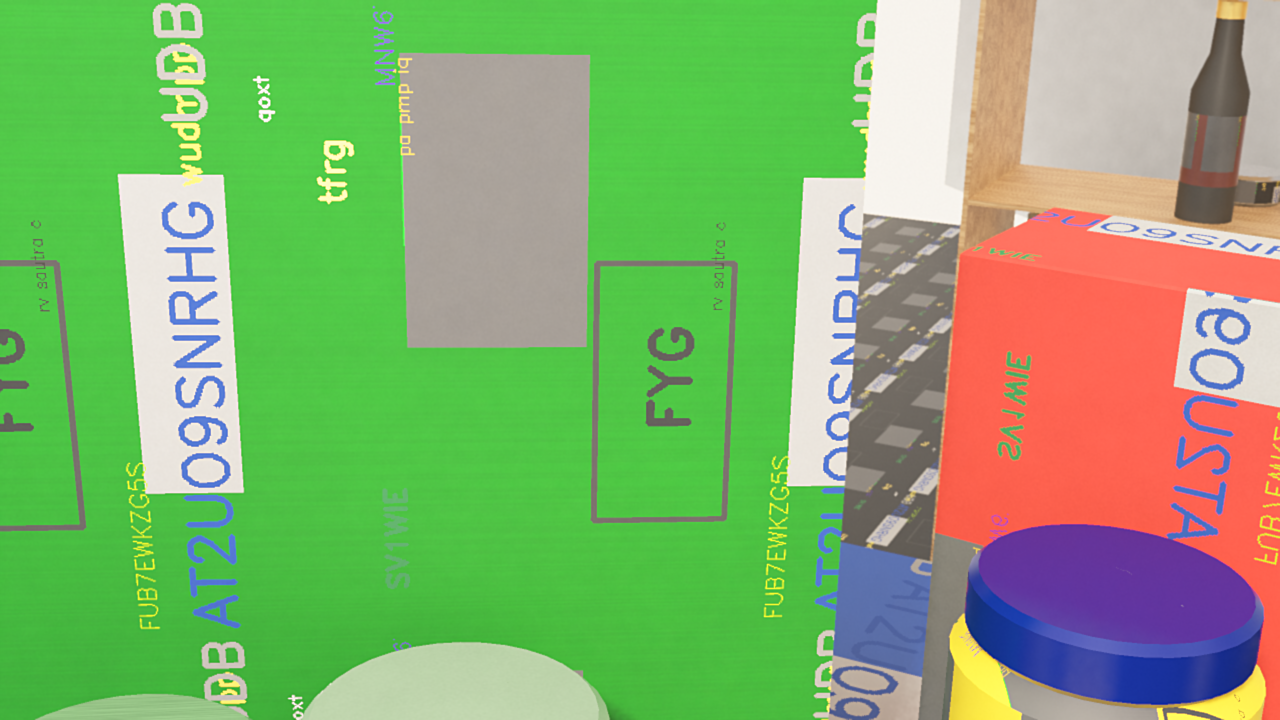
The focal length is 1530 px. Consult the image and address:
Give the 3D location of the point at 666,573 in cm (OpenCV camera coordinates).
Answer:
(0.6, 4.5, 32.4)

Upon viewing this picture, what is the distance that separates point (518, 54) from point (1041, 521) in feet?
0.684

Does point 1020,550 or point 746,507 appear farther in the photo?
point 1020,550

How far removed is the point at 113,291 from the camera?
29.6 centimetres

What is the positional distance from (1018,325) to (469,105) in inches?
7.04

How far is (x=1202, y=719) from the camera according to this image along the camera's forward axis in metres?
0.321

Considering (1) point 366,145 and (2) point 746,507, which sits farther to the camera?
(2) point 746,507

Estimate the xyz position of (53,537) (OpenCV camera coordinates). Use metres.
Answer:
(-0.119, 0.036, 0.310)

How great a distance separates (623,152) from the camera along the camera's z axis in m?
0.295

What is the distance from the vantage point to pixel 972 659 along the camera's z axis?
34.3 centimetres

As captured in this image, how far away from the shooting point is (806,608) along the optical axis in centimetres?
32.9

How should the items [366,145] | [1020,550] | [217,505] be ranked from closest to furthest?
[366,145] < [217,505] < [1020,550]

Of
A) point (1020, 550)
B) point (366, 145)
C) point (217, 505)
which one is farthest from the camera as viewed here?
point (1020, 550)

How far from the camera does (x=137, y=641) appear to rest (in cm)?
31.9

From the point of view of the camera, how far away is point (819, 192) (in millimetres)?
301

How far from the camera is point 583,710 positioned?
283 millimetres

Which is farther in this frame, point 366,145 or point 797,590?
point 797,590

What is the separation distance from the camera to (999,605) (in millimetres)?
332

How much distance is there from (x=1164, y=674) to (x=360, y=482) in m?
0.170

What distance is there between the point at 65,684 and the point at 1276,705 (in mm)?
292

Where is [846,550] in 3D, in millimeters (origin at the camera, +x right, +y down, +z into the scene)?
(85, 78, 627)

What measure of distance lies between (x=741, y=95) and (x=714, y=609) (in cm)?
11.0
